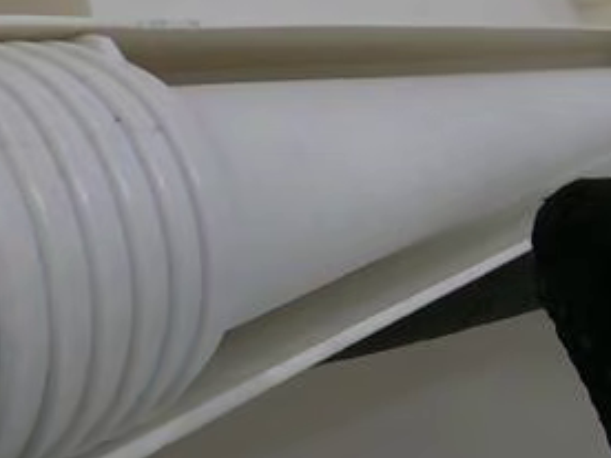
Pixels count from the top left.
How far do you reckon the spot at 45,290 is from the spot at 87,436? In metres, please. Digits only.
Answer:
0.016
How far do you reckon the spot at 189,220 is from the spot at 158,38? In metres, please. Digits only.
Answer:
0.040
How far do you reckon the spot at 85,259 is from the spot at 1,304? In metres, please. Digits only.
Answer:
0.009
Estimate the distance between the camera and the spot at 1,304. In metres, please. Digits only.
Answer:
0.073
